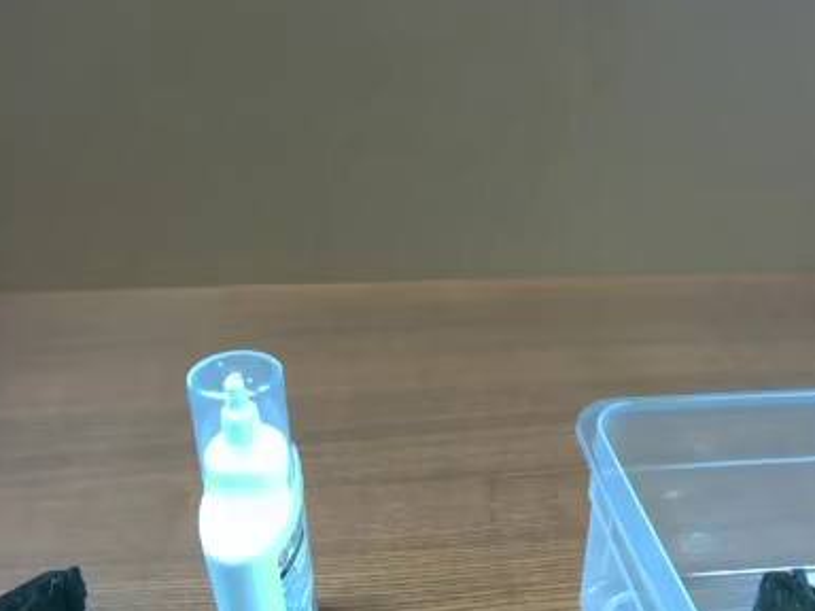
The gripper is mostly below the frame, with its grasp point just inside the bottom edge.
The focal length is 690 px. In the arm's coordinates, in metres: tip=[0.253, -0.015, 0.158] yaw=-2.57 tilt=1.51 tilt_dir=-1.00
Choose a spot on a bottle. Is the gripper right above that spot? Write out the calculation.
Bottle: at (255, 522)
Going straight down, the gripper lands: below the picture
Offset right in the picture ~ -0.049 m
Offset up in the picture ~ 0.089 m
Picture right, in the arm's axes = (cos(yaw), sin(yaw)) = (cos(-2.57), sin(-2.57)) = (-0.841, -0.541)
Picture up, in the arm's axes = (-sin(yaw), cos(yaw)) = (0.541, -0.841)
Move = offset right * picture right + offset up * picture up = -0.049 * (-0.841, -0.541) + 0.089 * (0.541, -0.841) = (0.089, -0.048) m
Goal = tip + move = (0.253, -0.015) + (0.089, -0.048) = (0.342, -0.063) m
Distance to move = sqrt(0.089**2 + (-0.048)**2) = 0.101 m
Lined up (within 0.02 m)? 0.101 >= 0.02, so no
